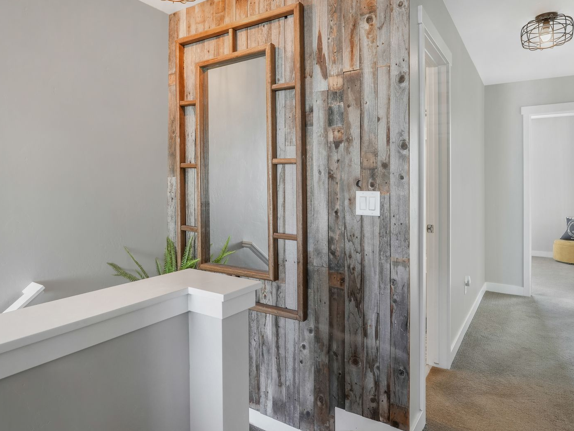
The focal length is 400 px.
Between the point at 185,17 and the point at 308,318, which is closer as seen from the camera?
the point at 308,318

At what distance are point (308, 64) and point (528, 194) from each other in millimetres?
3602

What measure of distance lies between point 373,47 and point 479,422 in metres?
1.95

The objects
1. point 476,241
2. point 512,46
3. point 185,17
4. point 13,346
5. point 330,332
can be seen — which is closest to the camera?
point 13,346

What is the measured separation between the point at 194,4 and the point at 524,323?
12.1 ft

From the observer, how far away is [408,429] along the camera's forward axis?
6.10 feet

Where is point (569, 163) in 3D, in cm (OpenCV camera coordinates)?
(446, -83, 669)

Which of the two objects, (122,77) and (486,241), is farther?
(486,241)

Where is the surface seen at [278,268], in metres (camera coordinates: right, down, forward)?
(-0.05, 0.28, 2.12)

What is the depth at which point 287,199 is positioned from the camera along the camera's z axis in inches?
82.0

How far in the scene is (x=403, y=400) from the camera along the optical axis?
1.83 m

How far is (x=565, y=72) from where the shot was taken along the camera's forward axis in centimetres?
421

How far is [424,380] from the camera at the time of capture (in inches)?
80.6

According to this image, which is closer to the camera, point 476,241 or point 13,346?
point 13,346

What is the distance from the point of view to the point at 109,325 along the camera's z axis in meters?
0.90

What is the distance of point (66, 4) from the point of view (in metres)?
1.95

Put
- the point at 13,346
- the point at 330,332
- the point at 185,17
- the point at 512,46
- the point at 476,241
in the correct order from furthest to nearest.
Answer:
1. the point at 476,241
2. the point at 512,46
3. the point at 185,17
4. the point at 330,332
5. the point at 13,346

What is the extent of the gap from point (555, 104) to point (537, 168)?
2896 mm

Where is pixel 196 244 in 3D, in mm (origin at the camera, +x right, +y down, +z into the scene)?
(-561, 175, 2427)

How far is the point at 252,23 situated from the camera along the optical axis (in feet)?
6.97

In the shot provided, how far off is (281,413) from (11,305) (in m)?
1.44

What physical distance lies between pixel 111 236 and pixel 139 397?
1.41 meters

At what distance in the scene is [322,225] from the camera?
1989 millimetres
